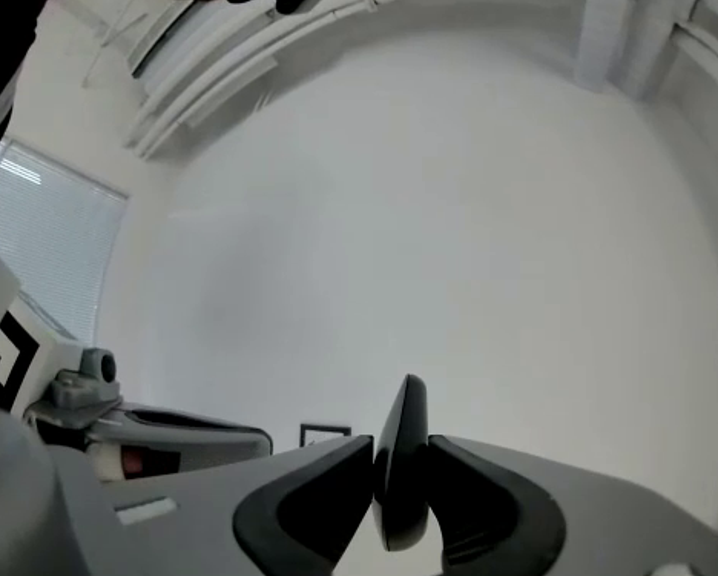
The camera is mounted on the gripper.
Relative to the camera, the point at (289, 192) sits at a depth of 885 mm.
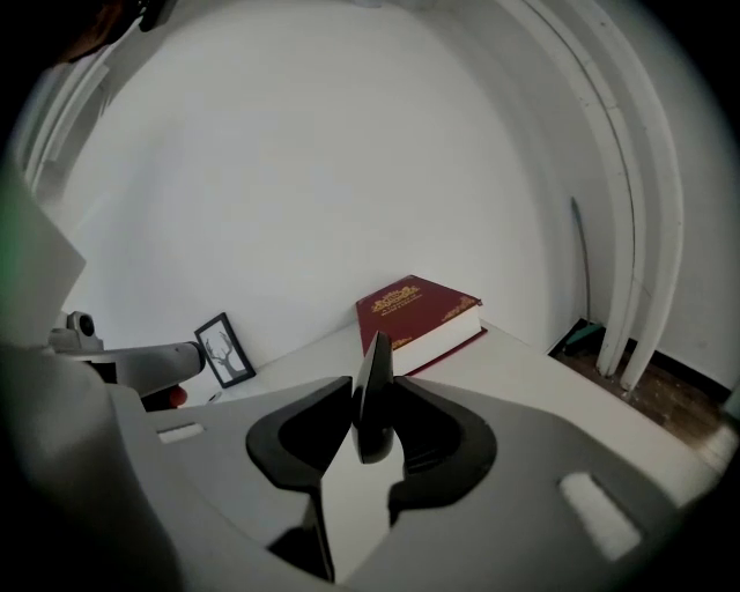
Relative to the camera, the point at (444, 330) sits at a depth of 205 mm.
